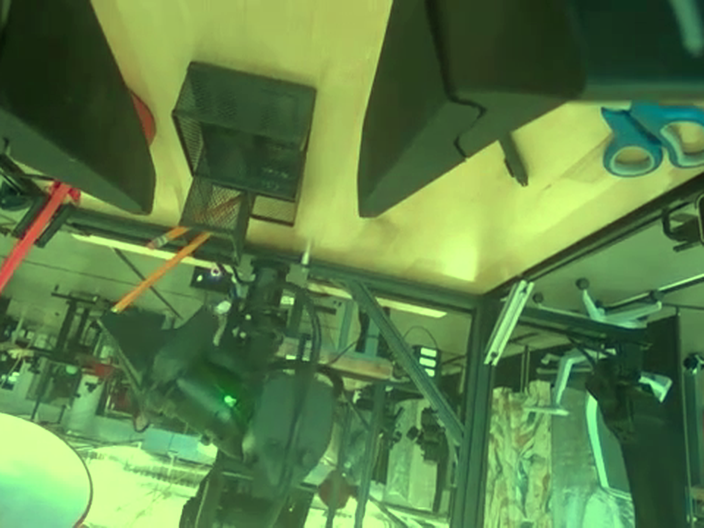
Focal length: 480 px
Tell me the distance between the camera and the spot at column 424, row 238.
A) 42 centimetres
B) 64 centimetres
B) 64 centimetres
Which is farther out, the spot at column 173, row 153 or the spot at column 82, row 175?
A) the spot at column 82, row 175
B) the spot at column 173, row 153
B) the spot at column 173, row 153
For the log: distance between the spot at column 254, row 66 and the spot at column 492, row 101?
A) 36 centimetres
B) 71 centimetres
A) 36 centimetres
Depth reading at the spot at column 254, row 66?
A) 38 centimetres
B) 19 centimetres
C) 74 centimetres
A) 38 centimetres
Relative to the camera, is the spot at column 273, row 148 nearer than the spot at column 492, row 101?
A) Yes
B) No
B) No
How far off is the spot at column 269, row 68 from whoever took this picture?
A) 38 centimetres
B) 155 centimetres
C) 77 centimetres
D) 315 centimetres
A) 38 centimetres
